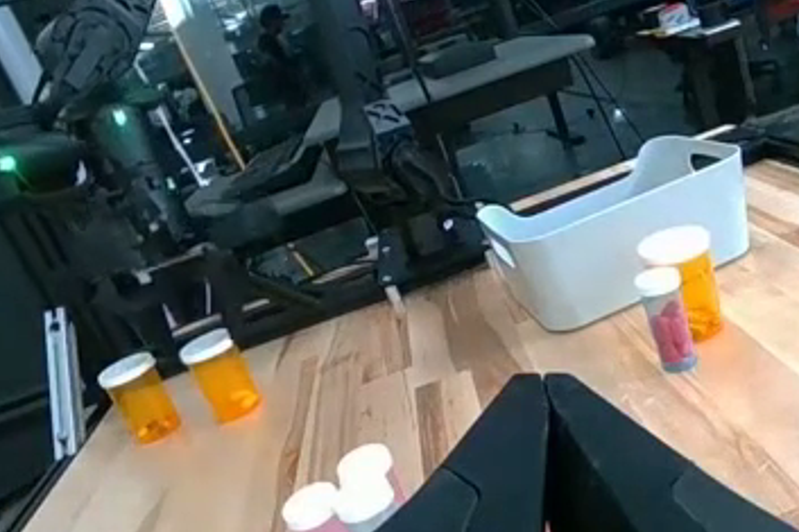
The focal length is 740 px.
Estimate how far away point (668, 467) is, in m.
0.074
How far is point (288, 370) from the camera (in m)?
0.660
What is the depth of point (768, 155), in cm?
76.0
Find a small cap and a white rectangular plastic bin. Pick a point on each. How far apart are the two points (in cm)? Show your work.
Small cap: at (680, 243), depth: about 47.9 cm
White rectangular plastic bin: at (564, 250), depth: about 51.9 cm
Gap in the image plane: about 7.1 cm
Depth gap = 51.9 - 47.9 = 4.0 cm
Straight-line distance = sqrt(gap in the image plane^2 + depth gap^2) = sqrt(7.1^2 + 4.0^2) = 8.1 cm
